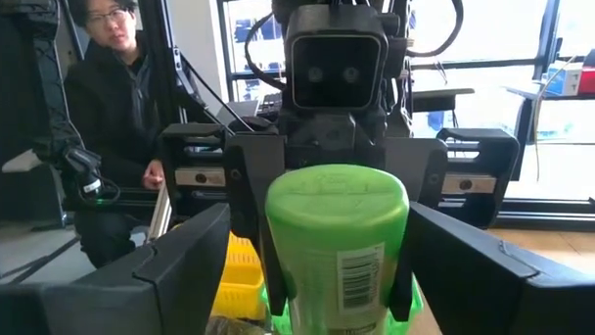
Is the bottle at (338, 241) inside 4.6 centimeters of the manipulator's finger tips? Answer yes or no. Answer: Yes
